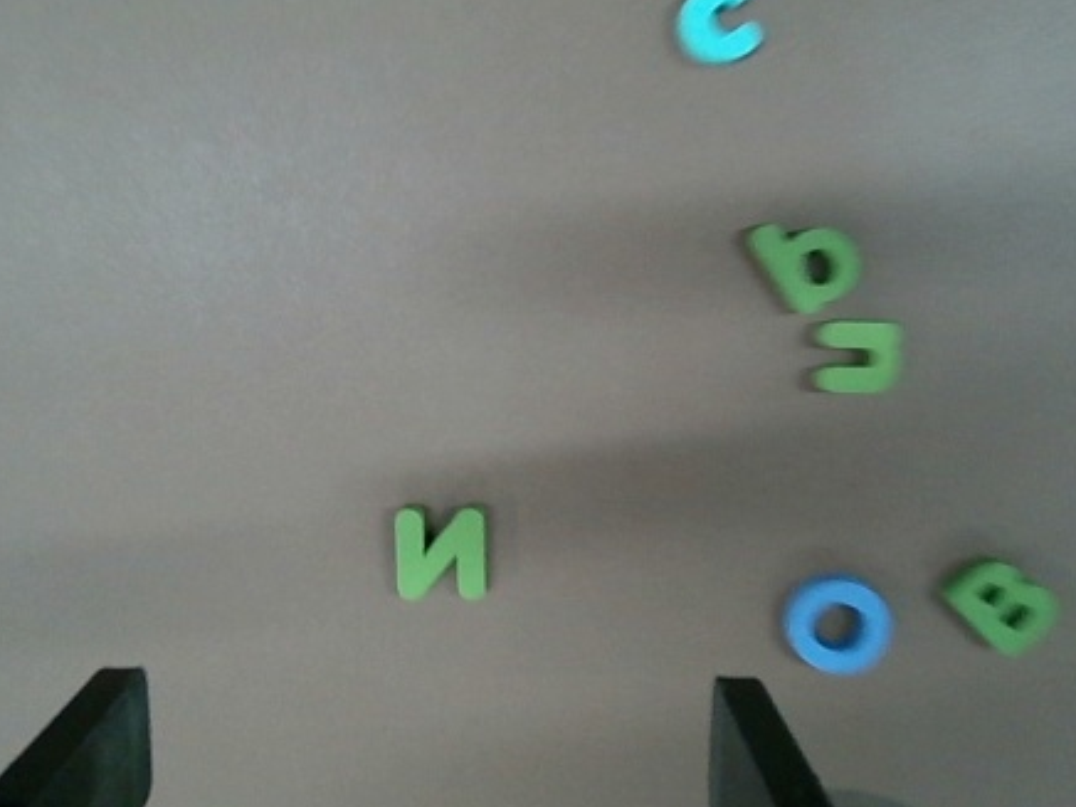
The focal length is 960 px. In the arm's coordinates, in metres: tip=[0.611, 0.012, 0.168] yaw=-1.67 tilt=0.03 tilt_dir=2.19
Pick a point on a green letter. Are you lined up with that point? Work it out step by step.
Green letter: at (460, 546)
Where the gripper would land: (474, 485)
Error right in the image ≈ -0.005 m
Error up in the image ≈ -0.022 m
Image right, in the arm's axes = (cos(yaw), sin(yaw)) = (cos(-1.67), sin(-1.67)) = (-0.099, -0.995)
Image up, in the arm's axes = (-sin(yaw), cos(yaw)) = (0.995, -0.099)
Move = error right × image right + error up × image up = -0.005 × (-0.099, -0.995) + (-0.022) × (0.995, -0.099) = (-0.021, 0.007) m
New position = tip + move = (0.611, 0.012) + (-0.021, 0.007) = (0.590, 0.019) m
Distance to move = √((-0.021)² + 0.007²) = 0.022 m
Lined up (within 0.02 m)? 0.022 ≥ 0.02, so no
